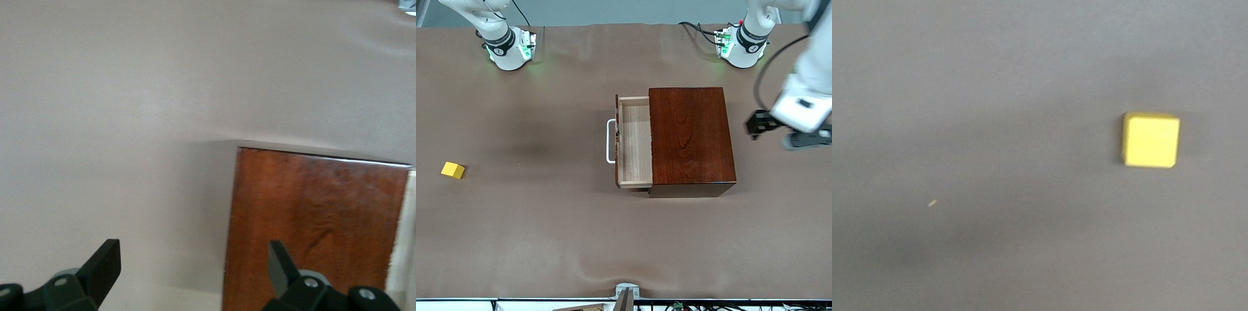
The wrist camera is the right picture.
Distance of the yellow block seen at (1151,142) from the lens? Answer in inches.
19.7
what is distance of the point at (1239,257) to the camera
Answer in inches.
22.3
Depth estimate for the point at (980,302), please. Answer in inches.
23.8
What is the distance between the camera and the point at (973,121)? Answer in inches.
22.0
From the yellow block seen at (1151,142), how far is the point at (973,121)? Answer in inches.
7.6
What's the depth to the point at (1074,57)? Answer in inches.
21.1
How far from the camera would you say the point at (1246,236) is? Answer in inches.
22.1
